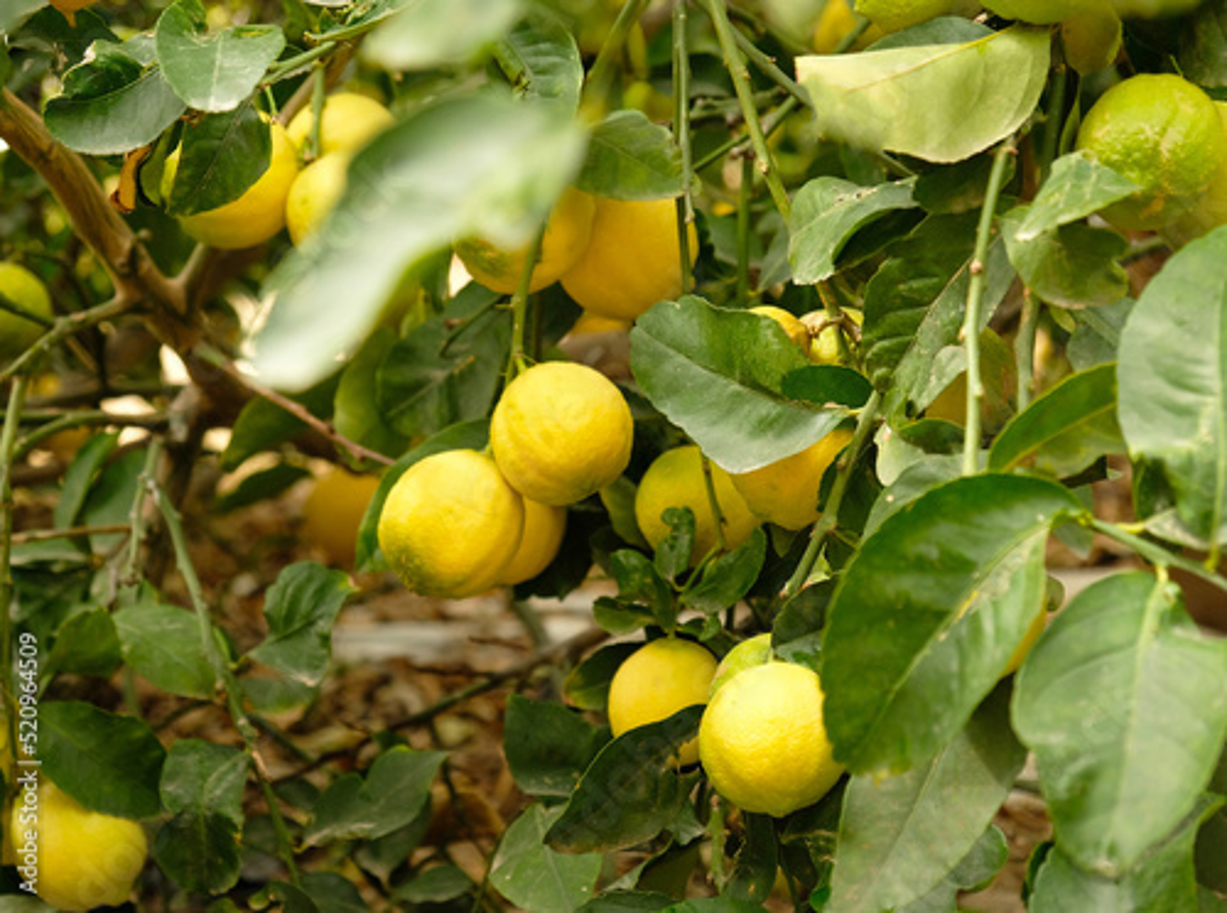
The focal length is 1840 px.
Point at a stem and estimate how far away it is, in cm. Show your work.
Pixel: (975, 310)
Edges: (965, 474), (1002, 143)
Apparent size = sqrt((1002 - 965)^2 + (474 - 143)^2) = 333 px
True size: about 12.3 cm
Depth = focal length * true size / apparent size = 1840 * 12.3 / 333 = 68.0 cm
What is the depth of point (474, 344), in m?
1.13
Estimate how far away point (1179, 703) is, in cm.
59.0
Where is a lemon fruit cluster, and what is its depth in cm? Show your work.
Pixel: (506, 484)
Edges: (403, 580), (617, 389)
Apparent size = sqrt((617 - 403)^2 + (580 - 389)^2) = 287 px
True size: about 14.0 cm
Depth = focal length * true size / apparent size = 1840 * 14.0 / 287 = 89.8 cm
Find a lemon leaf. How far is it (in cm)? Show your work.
Pixel: (928, 94)
Edges: (813, 106), (1044, 82)
Apparent size = sqrt((1044 - 813)^2 + (106 - 82)^2) = 232 px
True size: about 9.6 cm
Depth = focal length * true size / apparent size = 1840 * 9.6 / 232 = 76.1 cm
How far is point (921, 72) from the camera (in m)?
0.76
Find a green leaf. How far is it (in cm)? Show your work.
Pixel: (413, 219)
Edges: (256, 352), (550, 106)
Apparent size = sqrt((550 - 256)^2 + (352 - 106)^2) = 383 px
True size: about 9.6 cm
Depth = focal length * true size / apparent size = 1840 * 9.6 / 383 = 46.1 cm
